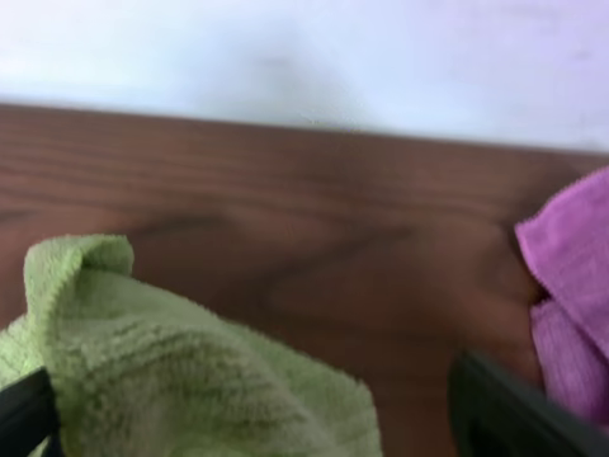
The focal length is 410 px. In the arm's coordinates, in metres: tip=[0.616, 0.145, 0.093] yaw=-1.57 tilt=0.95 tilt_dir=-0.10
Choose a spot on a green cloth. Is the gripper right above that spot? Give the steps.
Green cloth: pixel (178, 386)
Going straight down, the gripper lands at: (275, 382)
Offset right in the image ~ -0.023 m
Offset up in the image ~ -0.002 m
Image right, in the arm's axes = (cos(yaw), sin(yaw)) = (cos(-1.57), sin(-1.57)) = (0.001, -1.000)
Image up, in the arm's axes = (-sin(yaw), cos(yaw)) = (1.000, 0.001)
Move = offset right * image right + offset up * image up = -0.023 * (0.001, -1.000) + (-0.002) * (1.000, 0.001) = (-0.002, 0.023) m
Goal = tip + move = (0.616, 0.145) + (-0.002, 0.023) = (0.614, 0.168) m
Length of the move = sqrt((-0.002)**2 + 0.023**2) = 0.023 m
Lined up (within 0.02 m)? 0.023 >= 0.02, so no
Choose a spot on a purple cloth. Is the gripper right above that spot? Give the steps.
Purple cloth: pixel (604, 240)
Going straight down, the gripper lands at: (275, 382)
Offset right in the image ~ 0.172 m
Offset up in the image ~ 0.080 m
Image right, in the arm's axes = (cos(yaw), sin(yaw)) = (cos(-1.57), sin(-1.57)) = (0.001, -1.000)
Image up, in the arm's axes = (-sin(yaw), cos(yaw)) = (1.000, 0.001)
Move = offset right * image right + offset up * image up = 0.172 * (0.001, -1.000) + 0.080 * (1.000, 0.001) = (0.080, -0.172) m
Goal = tip + move = (0.616, 0.145) + (0.080, -0.172) = (0.696, -0.027) m
Length of the move = sqrt(0.080**2 + (-0.172)**2) = 0.190 m
Lined up (within 0.02 m)? 0.190 >= 0.02, so no
